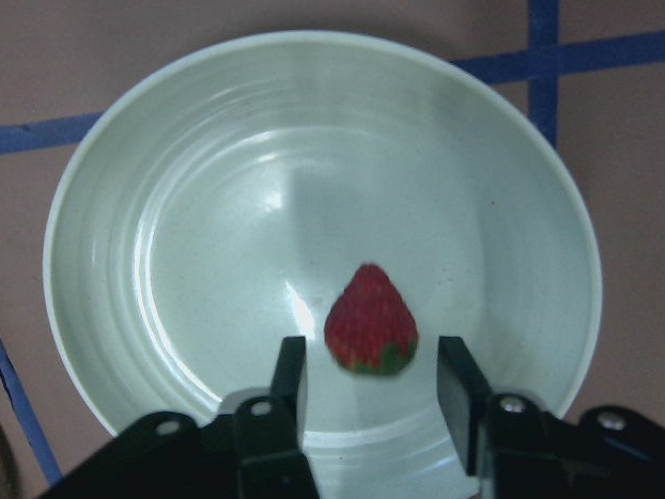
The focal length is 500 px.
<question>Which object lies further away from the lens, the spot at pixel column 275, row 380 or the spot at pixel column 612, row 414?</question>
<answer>the spot at pixel column 275, row 380</answer>
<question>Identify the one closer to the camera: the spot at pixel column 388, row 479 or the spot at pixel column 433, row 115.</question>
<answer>the spot at pixel column 433, row 115</answer>
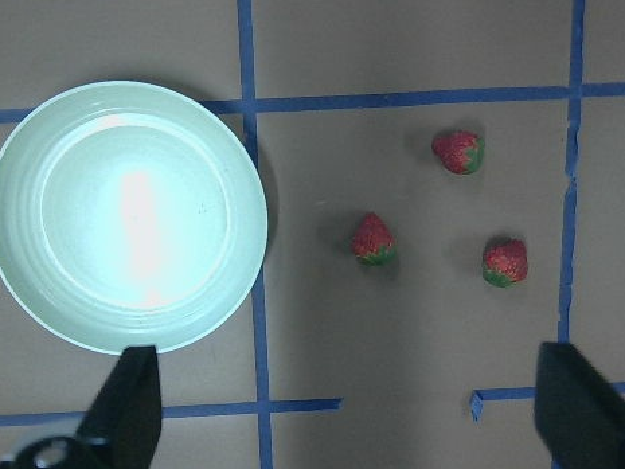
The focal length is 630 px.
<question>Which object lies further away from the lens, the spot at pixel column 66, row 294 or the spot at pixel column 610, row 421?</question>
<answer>the spot at pixel column 66, row 294</answer>
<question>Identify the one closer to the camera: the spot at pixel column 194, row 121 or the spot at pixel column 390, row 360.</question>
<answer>the spot at pixel column 194, row 121</answer>
